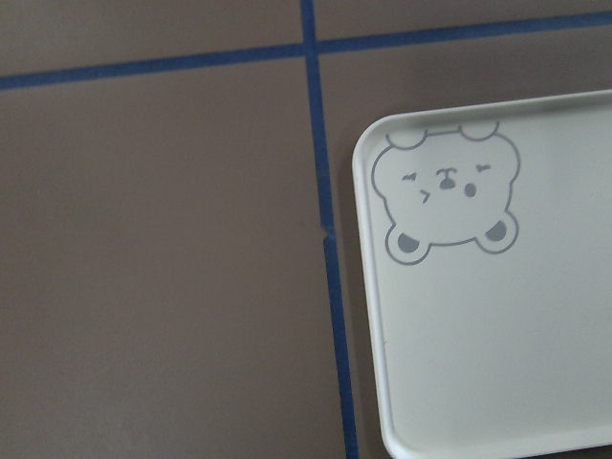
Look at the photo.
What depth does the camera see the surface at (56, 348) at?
34.0 centimetres
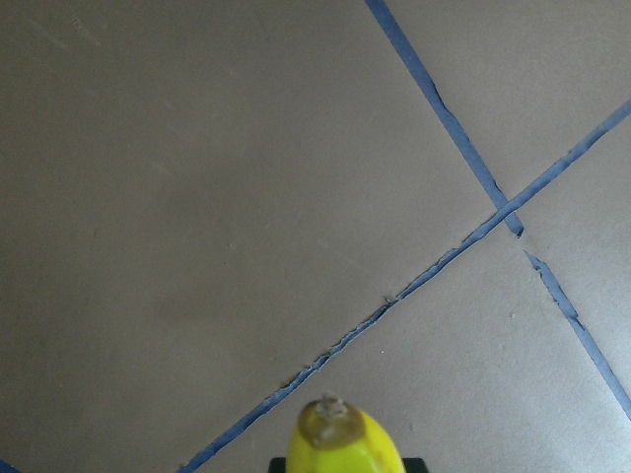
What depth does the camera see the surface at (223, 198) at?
29.9 centimetres
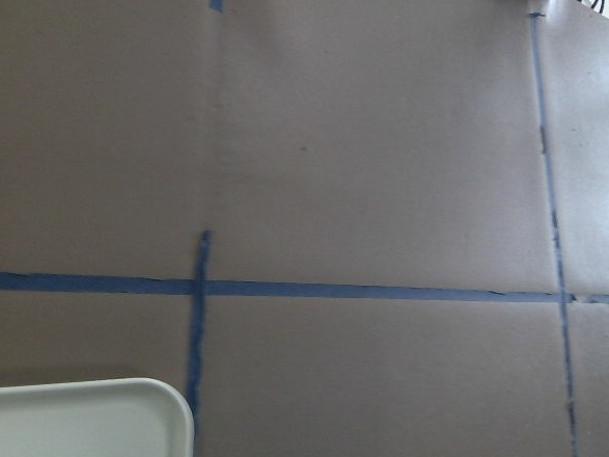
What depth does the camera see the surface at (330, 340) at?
35.9 centimetres
